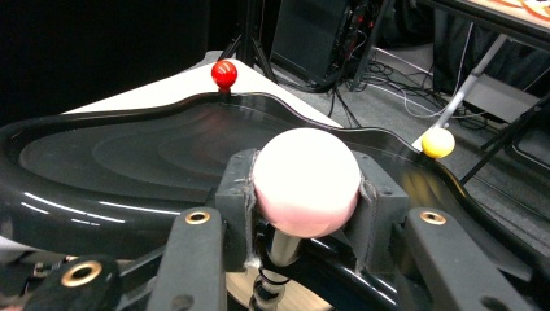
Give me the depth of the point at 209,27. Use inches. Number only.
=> 61.7
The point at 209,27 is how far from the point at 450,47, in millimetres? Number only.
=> 1435
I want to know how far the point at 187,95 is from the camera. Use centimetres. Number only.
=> 51.2
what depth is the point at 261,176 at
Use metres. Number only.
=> 0.085
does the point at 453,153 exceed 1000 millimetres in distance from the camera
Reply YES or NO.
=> YES
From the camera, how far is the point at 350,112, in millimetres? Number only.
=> 1664
